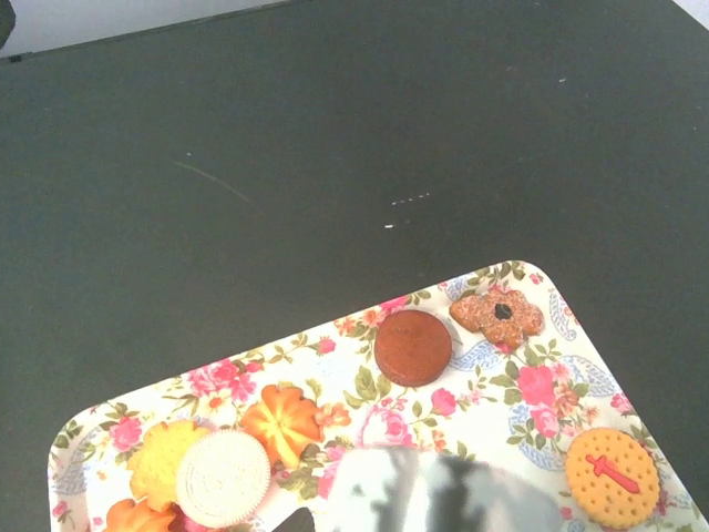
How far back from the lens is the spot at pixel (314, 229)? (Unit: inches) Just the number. 13.2
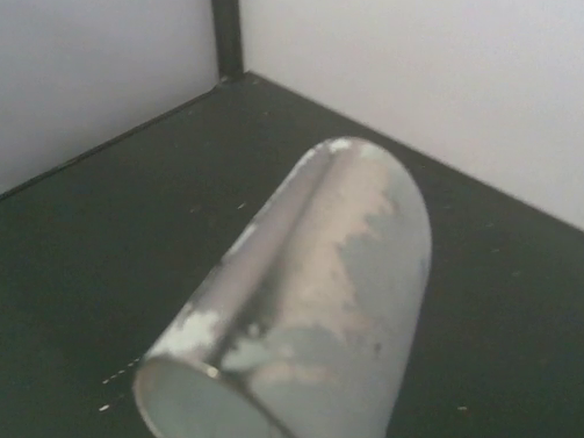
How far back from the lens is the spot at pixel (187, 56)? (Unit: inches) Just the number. 27.2
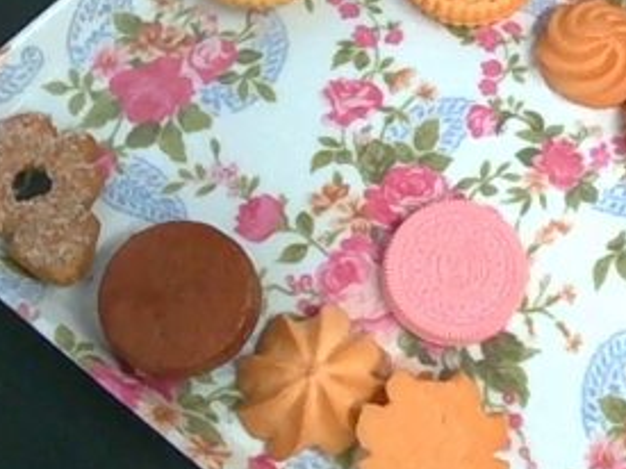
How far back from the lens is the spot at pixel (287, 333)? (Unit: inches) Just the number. 11.8
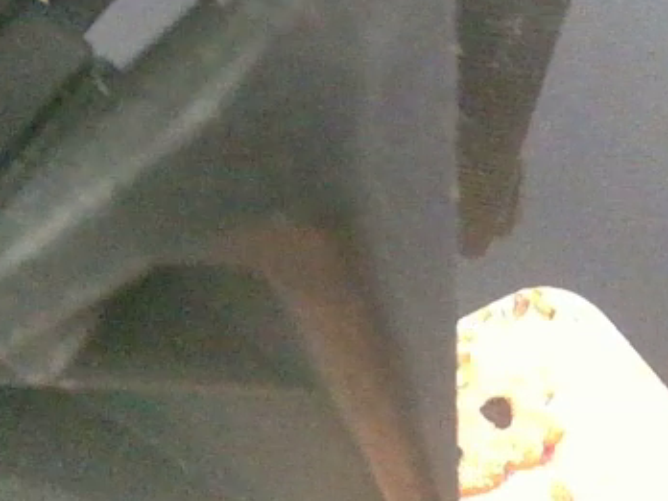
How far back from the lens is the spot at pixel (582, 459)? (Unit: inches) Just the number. 11.1
